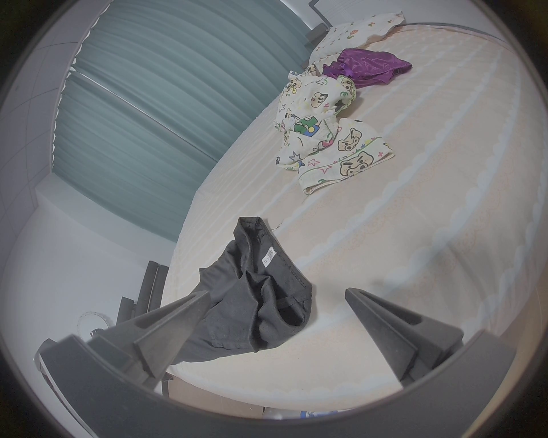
(1) From this vantage point, how far off is pixel (269, 185)?
Solution: 13.5 inches
(2) How far from the camera would you say pixel (229, 188) is?
Solution: 21.9 inches
(3) Find the real distance, not the image one, between pixel (207, 123) and pixel (269, 185).
Solution: 56.2 inches
(4) Pixel (207, 123) is how far from the camera?
Solution: 49.2 inches
(5) What distance is pixel (283, 262) from the camera at?
Solution: 8.0 inches
(6) Is it pixel (386, 174) or pixel (162, 180) that's farther from the camera?
Solution: Pixel (162, 180)
(7) Quick one: depth of pixel (256, 297)?
Solution: 7.4 inches
